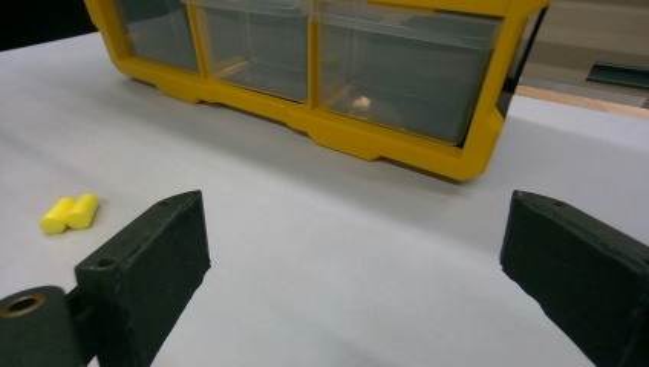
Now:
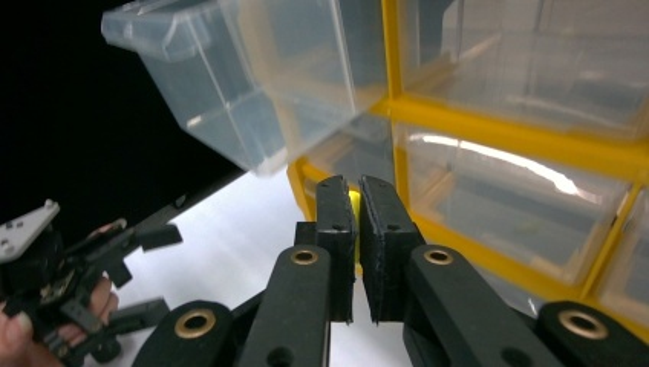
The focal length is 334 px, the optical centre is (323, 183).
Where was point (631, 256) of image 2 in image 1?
out of view
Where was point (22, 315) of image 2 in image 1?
out of view
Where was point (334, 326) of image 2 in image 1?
[124, 121]
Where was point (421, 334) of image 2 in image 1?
on the gripper
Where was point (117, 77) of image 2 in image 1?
out of view
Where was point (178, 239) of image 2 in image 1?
out of view
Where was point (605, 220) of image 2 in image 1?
out of view
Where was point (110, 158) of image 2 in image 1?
out of view
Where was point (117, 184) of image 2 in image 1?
out of view
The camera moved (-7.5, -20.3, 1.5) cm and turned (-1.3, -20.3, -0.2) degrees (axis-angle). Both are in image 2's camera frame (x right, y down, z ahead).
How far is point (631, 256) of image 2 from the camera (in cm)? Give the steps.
Match in image 1: out of view, so can't triangulate
Depth ≈ 15.0 cm
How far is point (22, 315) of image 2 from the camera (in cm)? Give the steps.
Match in image 1: out of view, so can't triangulate
Depth ≈ 24.9 cm
